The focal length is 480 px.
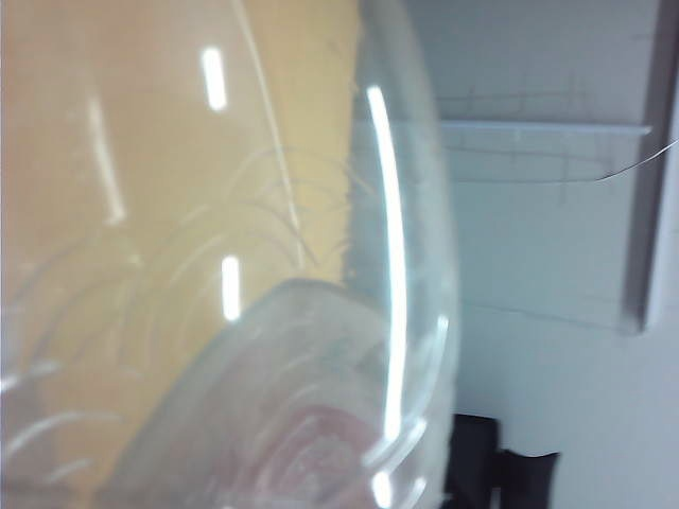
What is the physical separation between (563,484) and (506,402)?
32.8 centimetres

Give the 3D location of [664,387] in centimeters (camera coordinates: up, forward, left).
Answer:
(-43.1, 154.9, -102.2)

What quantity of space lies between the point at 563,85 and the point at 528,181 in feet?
1.052

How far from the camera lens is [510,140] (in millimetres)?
1617

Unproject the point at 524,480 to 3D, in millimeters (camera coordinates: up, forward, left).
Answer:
(-640, 1361, -502)

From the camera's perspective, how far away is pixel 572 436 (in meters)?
1.637

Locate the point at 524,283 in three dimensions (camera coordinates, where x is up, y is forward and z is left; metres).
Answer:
(-0.104, 1.635, -0.605)

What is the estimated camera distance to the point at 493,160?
64.38 inches

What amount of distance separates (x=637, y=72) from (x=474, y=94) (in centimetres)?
48.8

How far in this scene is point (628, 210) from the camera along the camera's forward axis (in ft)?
5.032

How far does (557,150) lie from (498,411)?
914 millimetres

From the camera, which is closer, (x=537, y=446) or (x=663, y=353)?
(x=663, y=353)

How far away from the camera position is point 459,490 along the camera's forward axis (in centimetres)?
143.7

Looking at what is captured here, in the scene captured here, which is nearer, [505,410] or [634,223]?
[634,223]

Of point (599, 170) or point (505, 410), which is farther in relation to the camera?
point (505, 410)

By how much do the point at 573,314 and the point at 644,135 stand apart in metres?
0.604

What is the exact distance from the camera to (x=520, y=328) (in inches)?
65.06

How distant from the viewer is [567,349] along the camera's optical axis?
5.308 feet

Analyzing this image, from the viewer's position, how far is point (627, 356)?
1.570m

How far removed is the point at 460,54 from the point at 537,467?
1.306 meters

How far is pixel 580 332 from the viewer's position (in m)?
1.601
